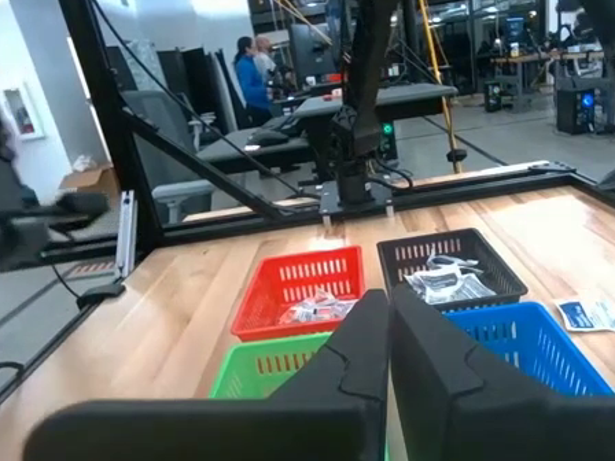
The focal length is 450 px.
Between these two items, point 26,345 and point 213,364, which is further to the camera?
point 26,345

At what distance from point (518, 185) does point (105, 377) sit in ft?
2.162

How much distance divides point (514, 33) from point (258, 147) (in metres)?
3.840

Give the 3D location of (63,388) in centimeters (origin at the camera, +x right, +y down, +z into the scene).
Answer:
(-23.1, 15.1, 44.5)

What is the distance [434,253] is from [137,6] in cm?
444.0

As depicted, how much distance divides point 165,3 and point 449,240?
4373 mm

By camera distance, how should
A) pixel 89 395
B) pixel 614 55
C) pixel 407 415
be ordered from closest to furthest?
1. pixel 407 415
2. pixel 614 55
3. pixel 89 395

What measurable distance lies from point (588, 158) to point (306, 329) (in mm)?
3203

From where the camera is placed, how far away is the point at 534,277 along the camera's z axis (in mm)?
462

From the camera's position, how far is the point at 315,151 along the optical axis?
1112mm

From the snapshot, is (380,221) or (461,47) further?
(461,47)

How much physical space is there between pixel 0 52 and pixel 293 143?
3546 millimetres

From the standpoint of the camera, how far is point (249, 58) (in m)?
3.838

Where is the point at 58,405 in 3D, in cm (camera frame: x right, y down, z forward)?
(-22.2, 15.7, 42.0)

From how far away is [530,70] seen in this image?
4.244 metres

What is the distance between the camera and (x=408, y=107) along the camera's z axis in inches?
47.27

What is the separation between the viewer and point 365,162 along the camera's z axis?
73.3 centimetres

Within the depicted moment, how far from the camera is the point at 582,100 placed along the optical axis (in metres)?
3.831

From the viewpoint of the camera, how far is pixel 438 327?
8.0cm

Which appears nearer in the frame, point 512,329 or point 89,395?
point 512,329

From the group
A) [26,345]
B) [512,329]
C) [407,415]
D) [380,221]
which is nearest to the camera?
[407,415]

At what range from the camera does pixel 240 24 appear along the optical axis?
420.3 centimetres

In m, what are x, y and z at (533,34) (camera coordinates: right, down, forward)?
(2.132, -1.847, 3.988)
